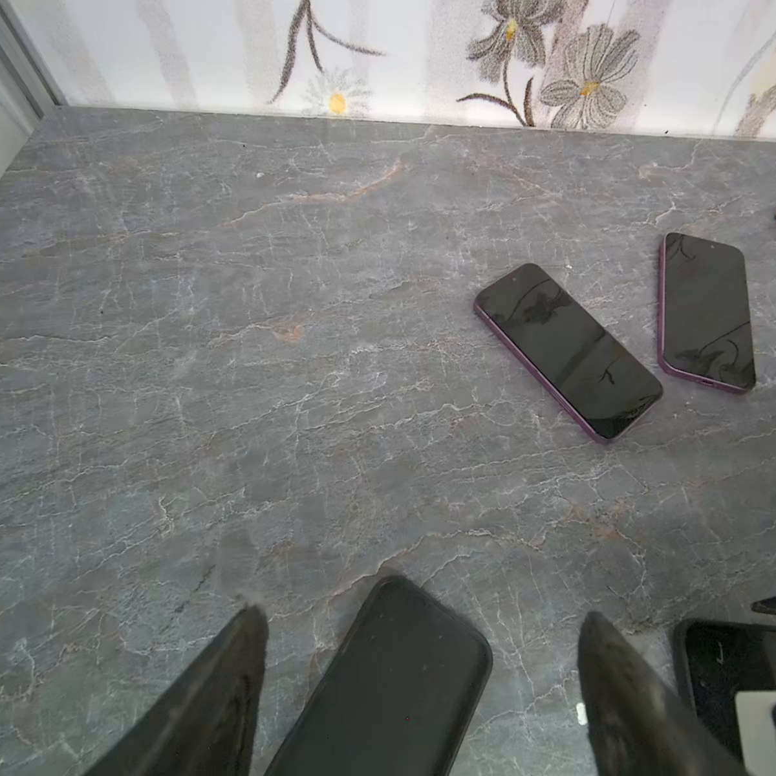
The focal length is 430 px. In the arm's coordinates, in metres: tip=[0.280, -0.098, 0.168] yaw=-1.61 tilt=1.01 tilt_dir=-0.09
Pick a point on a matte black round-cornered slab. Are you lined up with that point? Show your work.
Matte black round-cornered slab: pixel (392, 685)
Going straight down, the gripper lands at: (394, 651)
Gap right in the picture ~ 0.000 m
Gap up in the picture ~ -0.015 m
Picture right, in the arm's axes = (cos(yaw), sin(yaw)) = (cos(-1.61), sin(-1.61)) = (-0.039, -0.999)
Picture up, in the arm's axes = (-sin(yaw), cos(yaw)) = (0.999, -0.039)
Move = gap right * picture right + gap up * picture up = 0.000 * (-0.039, -0.999) + (-0.015) * (0.999, -0.039) = (-0.015, 0.001) m
Target = tip + move = (0.280, -0.098) + (-0.015, 0.001) = (0.265, -0.097) m
Length of the move = sqrt((-0.015)**2 + 0.001**2) = 0.015 m
Lined up (within 0.02 m)? 0.015 < 0.02, so yes
